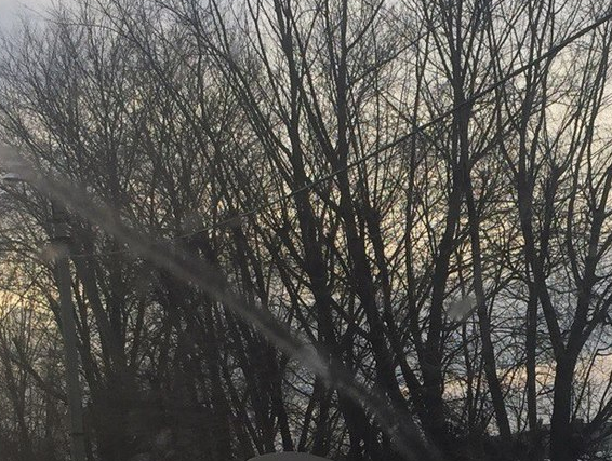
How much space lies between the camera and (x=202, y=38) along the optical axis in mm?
22610

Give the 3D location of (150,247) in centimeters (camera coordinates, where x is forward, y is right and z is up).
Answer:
(2408, -299, -33)

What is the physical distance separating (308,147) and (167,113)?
134 inches

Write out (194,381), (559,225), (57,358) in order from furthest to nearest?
(57,358), (194,381), (559,225)

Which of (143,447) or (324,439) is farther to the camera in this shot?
(143,447)

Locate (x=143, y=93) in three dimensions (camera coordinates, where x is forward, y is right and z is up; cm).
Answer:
(2458, -319, 270)

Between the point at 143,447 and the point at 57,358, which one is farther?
the point at 57,358

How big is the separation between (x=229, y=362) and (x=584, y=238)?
765 cm

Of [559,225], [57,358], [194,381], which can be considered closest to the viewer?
[559,225]

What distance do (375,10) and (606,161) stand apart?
177 inches

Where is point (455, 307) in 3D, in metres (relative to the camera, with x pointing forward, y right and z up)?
(20.38, 2.38, -1.23)

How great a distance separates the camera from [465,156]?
19.6 m

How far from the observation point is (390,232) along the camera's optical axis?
21.3 m

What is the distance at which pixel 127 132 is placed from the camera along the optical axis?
2564 cm

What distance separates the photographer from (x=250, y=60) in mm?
22436

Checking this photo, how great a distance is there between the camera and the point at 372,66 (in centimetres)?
2084

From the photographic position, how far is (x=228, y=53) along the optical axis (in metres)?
22.4

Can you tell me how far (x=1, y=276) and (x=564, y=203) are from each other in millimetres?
15396

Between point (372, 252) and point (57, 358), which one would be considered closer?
point (372, 252)

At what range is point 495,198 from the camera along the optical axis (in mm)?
19948

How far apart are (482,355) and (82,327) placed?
1407 centimetres

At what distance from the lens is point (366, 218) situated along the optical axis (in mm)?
20808

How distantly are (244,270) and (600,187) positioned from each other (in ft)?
21.7
